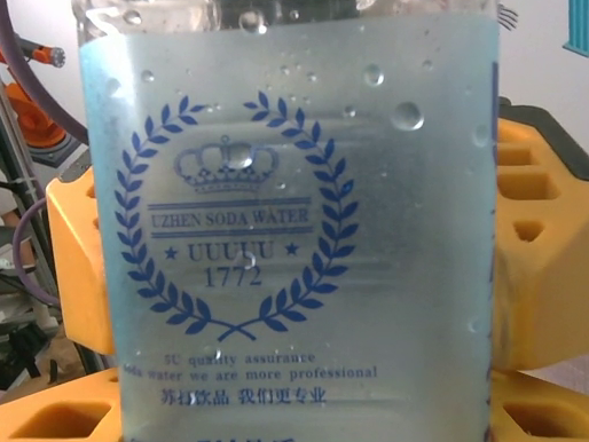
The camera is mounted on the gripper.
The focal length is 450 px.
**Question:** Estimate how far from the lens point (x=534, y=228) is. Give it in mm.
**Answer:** 73mm

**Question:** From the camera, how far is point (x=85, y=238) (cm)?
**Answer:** 7.7cm

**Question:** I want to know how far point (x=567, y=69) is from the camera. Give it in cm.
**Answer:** 69.0cm

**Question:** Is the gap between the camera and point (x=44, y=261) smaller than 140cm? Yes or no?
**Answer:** Yes

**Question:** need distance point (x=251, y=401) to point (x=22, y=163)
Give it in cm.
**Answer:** 76.2cm

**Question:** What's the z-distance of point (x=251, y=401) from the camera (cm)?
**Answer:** 5.7cm

